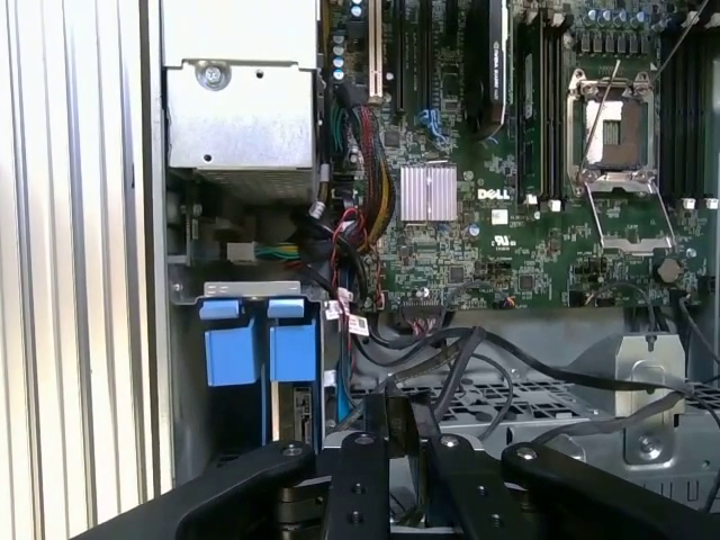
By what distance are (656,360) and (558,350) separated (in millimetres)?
96

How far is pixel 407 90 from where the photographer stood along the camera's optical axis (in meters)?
0.341

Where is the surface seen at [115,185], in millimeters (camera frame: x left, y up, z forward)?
(189, 71, 343)

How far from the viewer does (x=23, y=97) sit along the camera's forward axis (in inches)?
13.07

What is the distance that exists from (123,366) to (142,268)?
0.256ft

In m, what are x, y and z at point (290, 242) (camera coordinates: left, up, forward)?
(0.046, 0.022, 0.298)

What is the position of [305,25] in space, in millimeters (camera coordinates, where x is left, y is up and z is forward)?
(23, 109, 193)

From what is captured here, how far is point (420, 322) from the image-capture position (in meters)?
0.348

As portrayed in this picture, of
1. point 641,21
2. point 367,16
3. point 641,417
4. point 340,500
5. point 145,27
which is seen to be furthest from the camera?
point 641,21

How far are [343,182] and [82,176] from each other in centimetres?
20.1

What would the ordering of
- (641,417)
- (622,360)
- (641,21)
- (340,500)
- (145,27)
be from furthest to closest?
(641,21) → (622,360) → (641,417) → (145,27) → (340,500)

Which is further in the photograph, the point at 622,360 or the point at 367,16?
the point at 367,16

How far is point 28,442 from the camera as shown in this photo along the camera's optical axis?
13.30 inches

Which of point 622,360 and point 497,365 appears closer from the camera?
point 622,360

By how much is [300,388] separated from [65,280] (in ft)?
0.778

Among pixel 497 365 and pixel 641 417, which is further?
pixel 497 365

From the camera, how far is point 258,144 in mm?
194

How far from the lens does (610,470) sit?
0.942ft

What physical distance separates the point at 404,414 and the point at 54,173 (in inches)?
13.22

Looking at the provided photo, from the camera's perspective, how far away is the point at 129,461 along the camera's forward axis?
1.143 ft

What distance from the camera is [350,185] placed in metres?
0.334

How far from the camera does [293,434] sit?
0.215 metres

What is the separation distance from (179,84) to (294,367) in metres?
0.134
